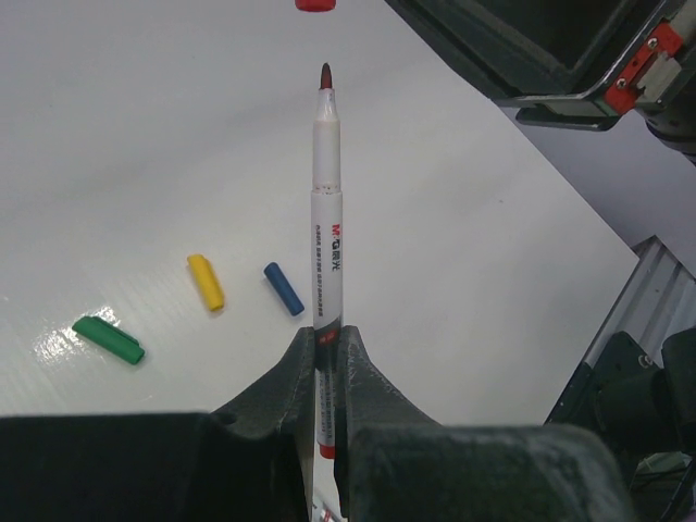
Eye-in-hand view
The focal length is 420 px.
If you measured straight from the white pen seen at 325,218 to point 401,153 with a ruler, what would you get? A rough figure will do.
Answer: 34cm
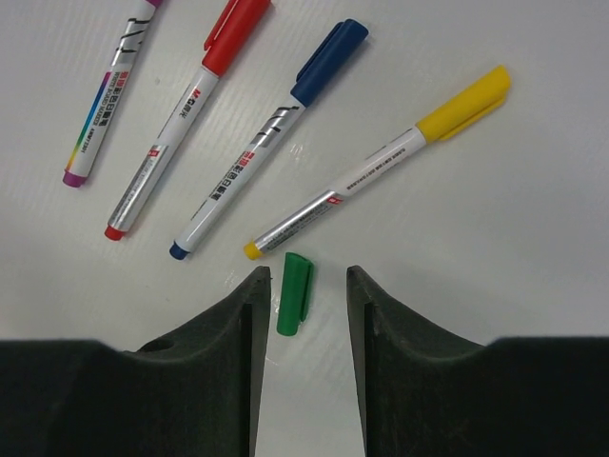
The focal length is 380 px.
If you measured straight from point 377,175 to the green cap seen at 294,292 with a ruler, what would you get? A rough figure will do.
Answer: 7cm
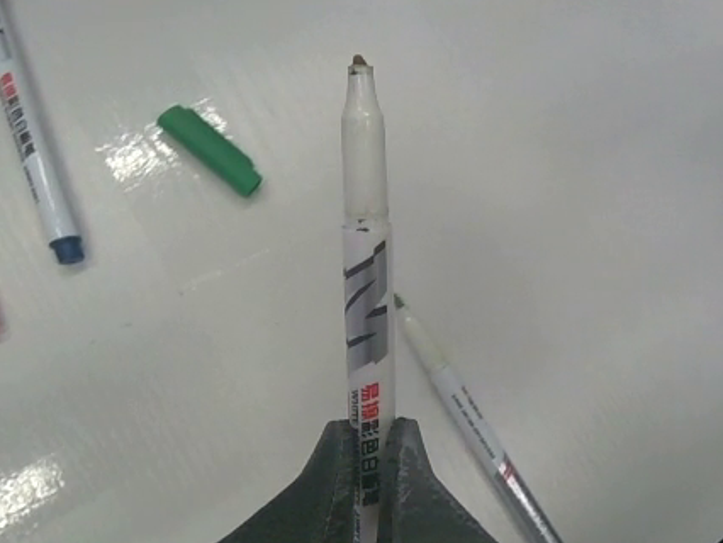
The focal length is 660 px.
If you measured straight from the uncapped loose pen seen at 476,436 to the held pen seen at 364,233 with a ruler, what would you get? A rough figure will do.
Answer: 16cm
